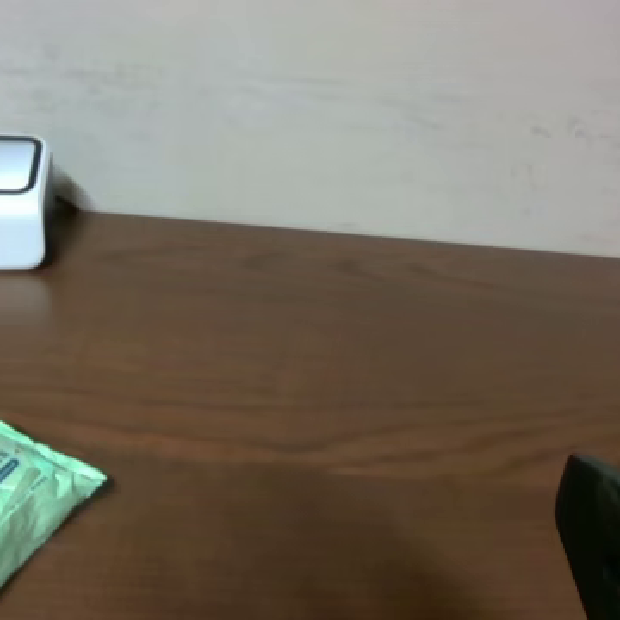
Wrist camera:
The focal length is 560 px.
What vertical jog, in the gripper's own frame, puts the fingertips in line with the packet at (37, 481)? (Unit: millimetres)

Move 110 millimetres down.

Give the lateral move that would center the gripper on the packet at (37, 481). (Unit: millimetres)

From here, 108 millimetres left.

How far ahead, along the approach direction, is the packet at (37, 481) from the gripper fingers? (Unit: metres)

Something like 0.129 metres.

